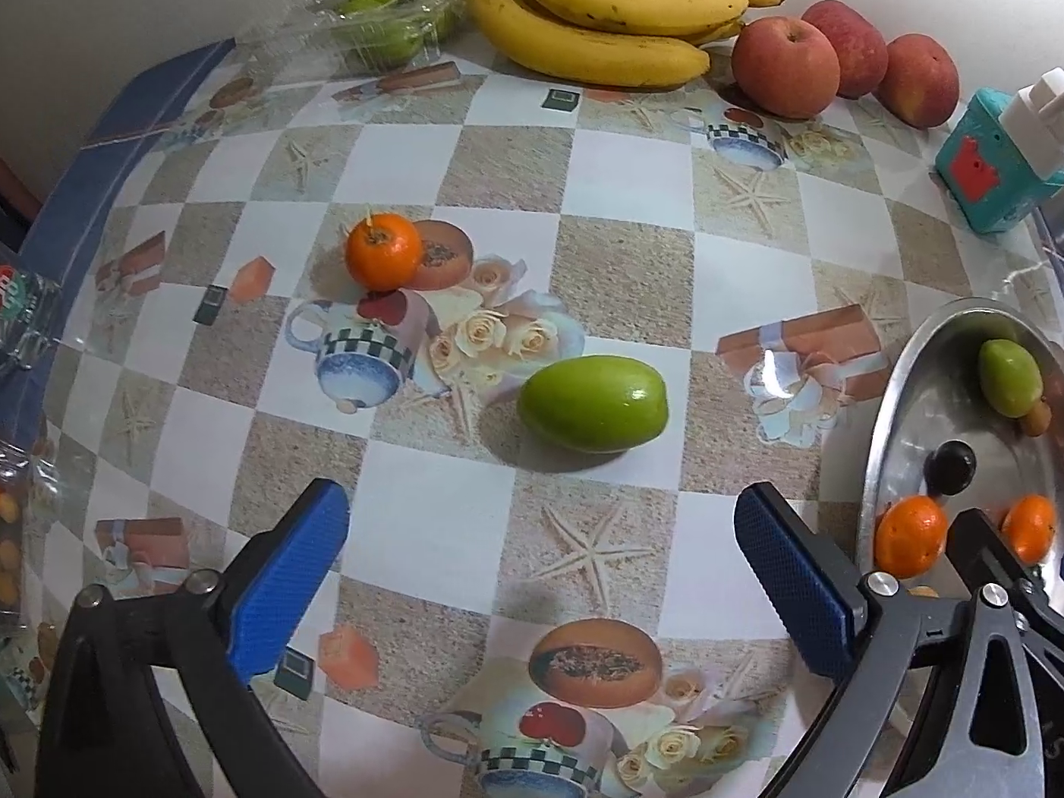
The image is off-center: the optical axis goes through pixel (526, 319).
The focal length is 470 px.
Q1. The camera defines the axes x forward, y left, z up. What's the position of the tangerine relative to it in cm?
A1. (19.7, 6.8, 4.1)

